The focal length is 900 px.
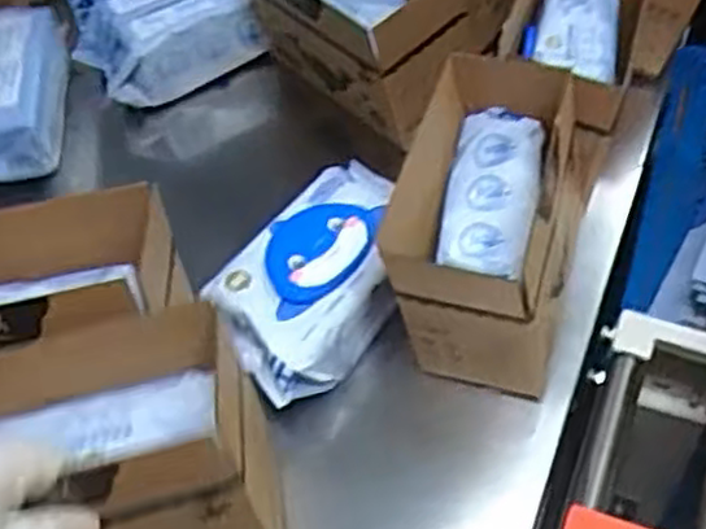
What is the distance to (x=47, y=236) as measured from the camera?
0.653 metres

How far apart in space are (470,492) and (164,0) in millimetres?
549

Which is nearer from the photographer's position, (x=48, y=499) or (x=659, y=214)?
(x=48, y=499)

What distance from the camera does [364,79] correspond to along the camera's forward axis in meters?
0.775

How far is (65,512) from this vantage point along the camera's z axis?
524 millimetres

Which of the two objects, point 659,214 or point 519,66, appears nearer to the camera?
point 519,66

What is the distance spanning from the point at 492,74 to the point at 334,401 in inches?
11.08

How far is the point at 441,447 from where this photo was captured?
70.9cm

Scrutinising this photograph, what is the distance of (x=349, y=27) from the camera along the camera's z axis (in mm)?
720

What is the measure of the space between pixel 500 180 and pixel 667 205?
1.653ft

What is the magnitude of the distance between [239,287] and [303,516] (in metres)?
0.187

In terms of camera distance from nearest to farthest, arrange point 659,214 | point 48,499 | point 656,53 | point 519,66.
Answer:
point 48,499
point 519,66
point 656,53
point 659,214

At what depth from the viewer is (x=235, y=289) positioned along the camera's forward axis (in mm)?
685

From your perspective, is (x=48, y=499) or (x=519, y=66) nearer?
(x=48, y=499)

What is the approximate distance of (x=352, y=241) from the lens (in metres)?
0.685

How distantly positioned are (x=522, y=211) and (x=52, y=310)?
0.312 metres

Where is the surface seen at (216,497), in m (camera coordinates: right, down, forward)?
(-0.075, 0.134, 0.548)

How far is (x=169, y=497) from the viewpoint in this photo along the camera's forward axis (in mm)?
538

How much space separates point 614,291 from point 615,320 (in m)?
0.026

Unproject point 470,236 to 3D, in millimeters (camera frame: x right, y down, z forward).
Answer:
(87, -21, 638)

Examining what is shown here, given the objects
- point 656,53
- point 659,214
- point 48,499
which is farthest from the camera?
point 659,214

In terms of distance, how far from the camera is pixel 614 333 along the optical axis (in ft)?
2.394

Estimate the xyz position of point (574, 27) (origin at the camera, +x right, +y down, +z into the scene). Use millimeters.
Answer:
(192, -205, 742)
